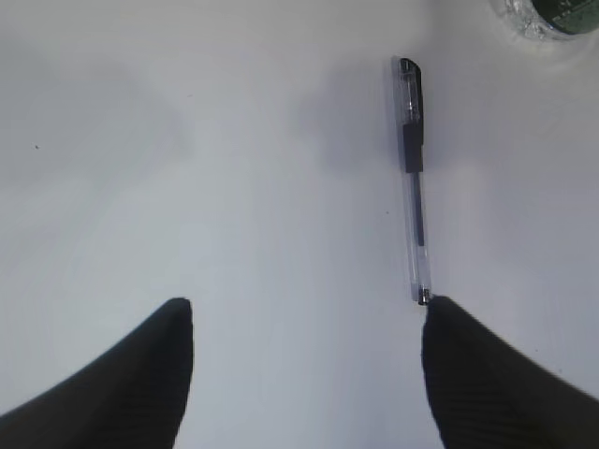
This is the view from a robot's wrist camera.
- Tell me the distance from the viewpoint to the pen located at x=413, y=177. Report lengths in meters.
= 0.286
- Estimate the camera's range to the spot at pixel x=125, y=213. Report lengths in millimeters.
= 270
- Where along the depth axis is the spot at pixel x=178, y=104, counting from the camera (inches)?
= 10.6
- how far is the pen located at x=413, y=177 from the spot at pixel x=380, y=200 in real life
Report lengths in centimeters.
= 2.5
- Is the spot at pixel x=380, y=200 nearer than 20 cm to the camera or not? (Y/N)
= N
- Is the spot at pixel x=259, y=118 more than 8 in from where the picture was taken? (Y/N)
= Y
